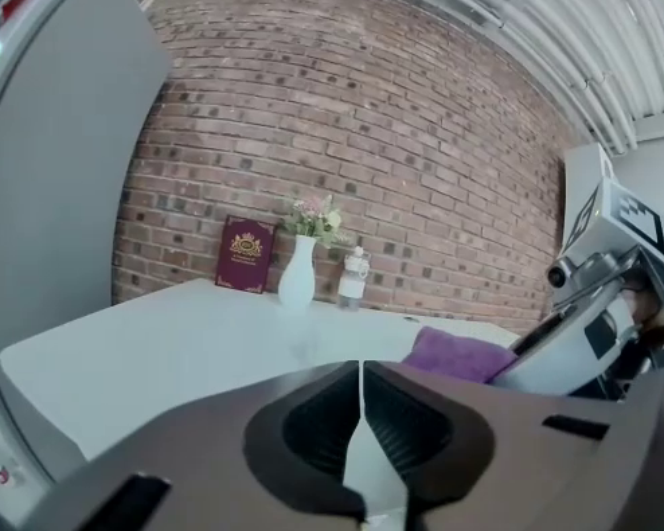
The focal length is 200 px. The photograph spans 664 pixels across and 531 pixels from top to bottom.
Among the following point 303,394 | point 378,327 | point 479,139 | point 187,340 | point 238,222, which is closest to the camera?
point 303,394

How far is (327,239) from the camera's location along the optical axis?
0.60 meters

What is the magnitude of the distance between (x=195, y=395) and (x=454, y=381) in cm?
26.1

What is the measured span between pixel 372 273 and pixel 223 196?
1.909ft

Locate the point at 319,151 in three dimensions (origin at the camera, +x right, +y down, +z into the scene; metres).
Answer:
(-0.051, -0.397, 0.652)

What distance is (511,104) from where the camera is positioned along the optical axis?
709mm

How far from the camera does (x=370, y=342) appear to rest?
1.433 ft

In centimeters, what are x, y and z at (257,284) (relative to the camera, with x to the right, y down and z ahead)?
(-23.5, 5.9, 62.7)

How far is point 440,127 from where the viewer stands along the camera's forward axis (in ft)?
2.25

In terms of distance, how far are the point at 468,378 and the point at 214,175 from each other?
0.81 m

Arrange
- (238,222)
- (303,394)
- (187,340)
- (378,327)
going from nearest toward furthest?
1. (303,394)
2. (187,340)
3. (378,327)
4. (238,222)

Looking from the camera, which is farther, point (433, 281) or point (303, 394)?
point (433, 281)

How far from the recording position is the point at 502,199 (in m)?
0.76

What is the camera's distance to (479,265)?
77.2 cm

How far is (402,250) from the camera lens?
0.72 metres

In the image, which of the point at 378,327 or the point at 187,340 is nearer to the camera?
the point at 187,340

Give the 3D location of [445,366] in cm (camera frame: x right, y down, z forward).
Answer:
(6.5, 6.0, 10.0)

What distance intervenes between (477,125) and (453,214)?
500 mm

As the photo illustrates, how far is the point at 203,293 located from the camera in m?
0.52

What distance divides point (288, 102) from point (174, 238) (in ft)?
2.05

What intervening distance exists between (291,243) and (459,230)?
0.67 meters

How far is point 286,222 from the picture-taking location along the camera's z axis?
58.3cm
